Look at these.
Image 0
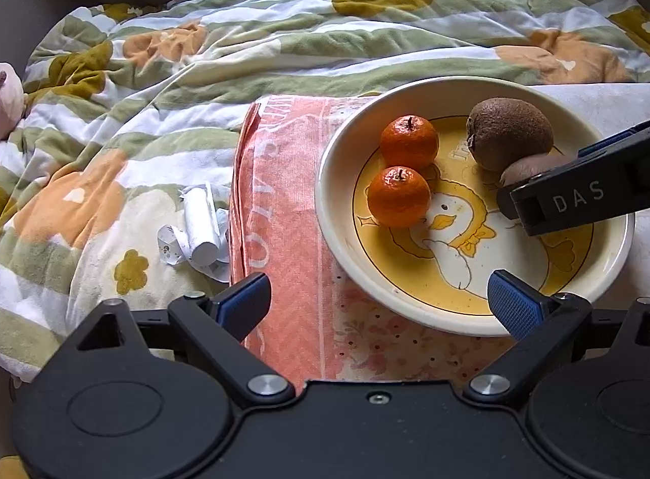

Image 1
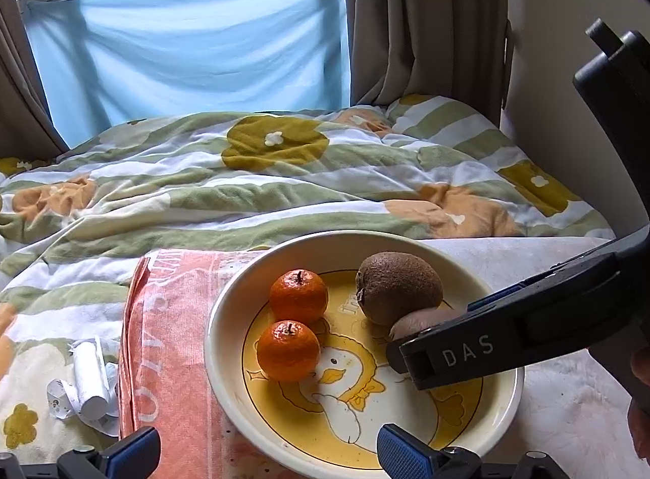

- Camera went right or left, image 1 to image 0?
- left
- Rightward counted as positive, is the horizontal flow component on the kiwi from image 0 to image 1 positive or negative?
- negative
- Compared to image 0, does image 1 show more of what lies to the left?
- no
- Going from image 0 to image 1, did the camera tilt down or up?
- up
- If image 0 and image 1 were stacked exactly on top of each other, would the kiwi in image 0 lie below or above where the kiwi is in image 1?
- above
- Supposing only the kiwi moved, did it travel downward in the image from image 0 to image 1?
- yes
